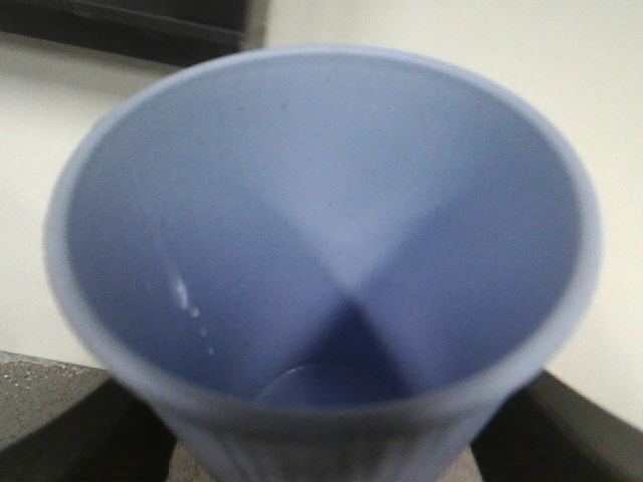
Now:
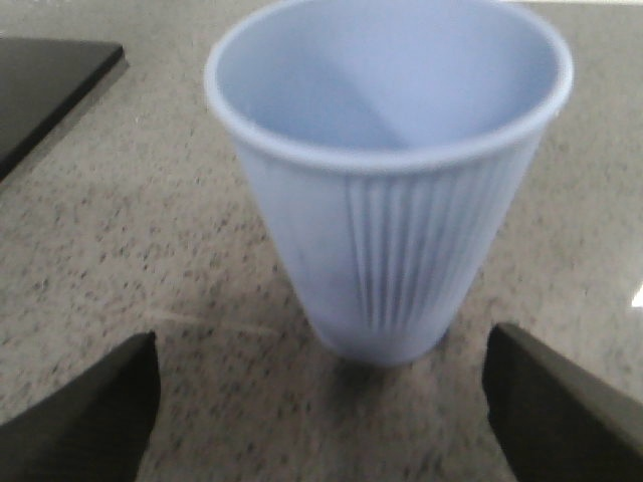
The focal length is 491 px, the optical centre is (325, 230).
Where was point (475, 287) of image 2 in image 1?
out of view
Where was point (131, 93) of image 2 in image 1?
out of view
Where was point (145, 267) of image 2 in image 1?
out of view
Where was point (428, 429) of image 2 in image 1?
out of view
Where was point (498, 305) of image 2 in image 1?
out of view
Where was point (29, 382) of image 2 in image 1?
out of view
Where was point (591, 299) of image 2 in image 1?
out of view
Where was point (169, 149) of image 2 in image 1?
out of view
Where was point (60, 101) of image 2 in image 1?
out of view
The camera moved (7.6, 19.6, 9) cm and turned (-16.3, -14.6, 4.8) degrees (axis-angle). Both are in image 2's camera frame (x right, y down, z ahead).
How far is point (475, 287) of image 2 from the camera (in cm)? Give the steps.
Same point in image 1: out of view, so can't triangulate
Estimated depth ≈ 19.5 cm
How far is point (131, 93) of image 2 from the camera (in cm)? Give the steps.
Same point in image 1: out of view, so can't triangulate
Estimated depth ≈ 31.5 cm
